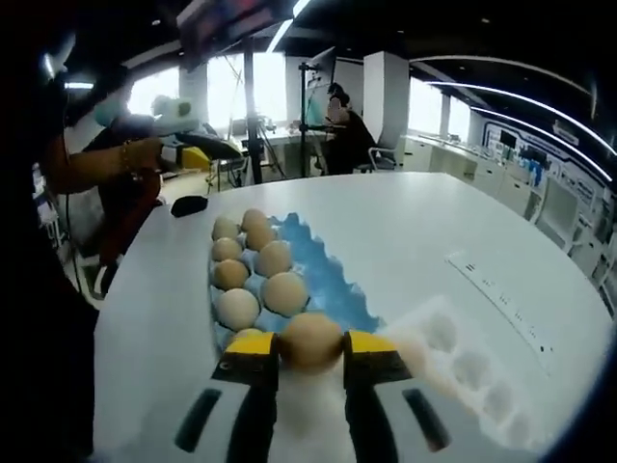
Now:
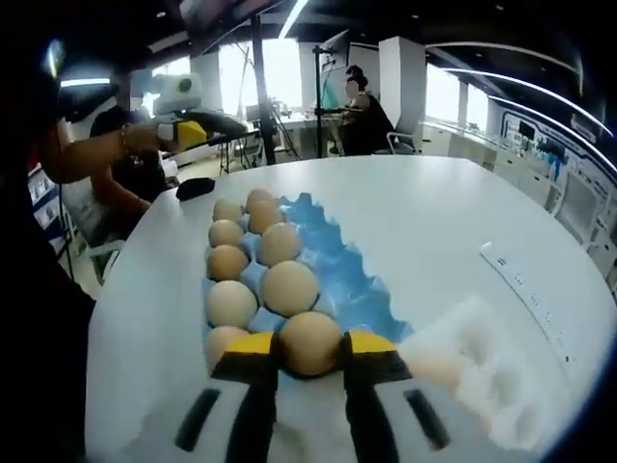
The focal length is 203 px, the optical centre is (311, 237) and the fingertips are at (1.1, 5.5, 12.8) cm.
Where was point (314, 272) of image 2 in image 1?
[304, 281]
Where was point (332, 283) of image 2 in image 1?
[318, 289]
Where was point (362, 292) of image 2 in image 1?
[344, 296]
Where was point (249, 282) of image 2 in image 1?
[251, 289]
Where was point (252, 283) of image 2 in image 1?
[254, 290]
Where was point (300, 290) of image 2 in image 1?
[294, 296]
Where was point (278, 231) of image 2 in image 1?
[272, 248]
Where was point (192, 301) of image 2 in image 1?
[196, 310]
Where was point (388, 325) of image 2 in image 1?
[365, 320]
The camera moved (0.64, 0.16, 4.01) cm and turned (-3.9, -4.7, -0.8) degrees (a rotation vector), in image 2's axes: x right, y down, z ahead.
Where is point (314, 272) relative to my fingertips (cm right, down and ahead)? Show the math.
Same point in image 1: (304, 281)
Lens distortion: small
With the camera's turn undone = (304, 281) rotated by (3.9, 4.7, 0.8) degrees = (320, 267)
Shift in x = 320 - 314 = 6 px, too small to triangulate
Depth by eye ≈ 16.4 cm
Right of the camera = (x - centre x) * depth / focal length = (314 - 311) * 16.4 / 203 = 0.2 cm
Down from the camera = (y - centre y) * depth / focal length = (272 - 237) * 16.4 / 203 = 2.8 cm
Offset = (right, down, depth) - fingertips = (0.2, 2.8, 16.4) - (1.1, 5.5, 12.8) = (-0.9, -2.7, 3.6) cm
Is that point where the fingertips would close? no
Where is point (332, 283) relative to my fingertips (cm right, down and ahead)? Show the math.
Same point in image 1: (318, 289)
Lens distortion: small
With the camera's turn undone = (318, 289) rotated by (3.9, 4.7, 0.8) degrees = (334, 275)
Shift in y = 275 - 283 = -8 px, too small to triangulate
Depth by eye ≈ 16.7 cm
Right of the camera = (x - centre x) * depth / focal length = (332 - 311) * 16.7 / 203 = 1.7 cm
Down from the camera = (y - centre y) * depth / focal length = (283 - 237) * 16.7 / 203 = 3.8 cm
Offset = (right, down, depth) - fingertips = (1.7, 3.8, 16.7) - (1.1, 5.5, 12.8) = (0.6, -1.7, 3.9) cm
Is that point where the fingertips would close? no
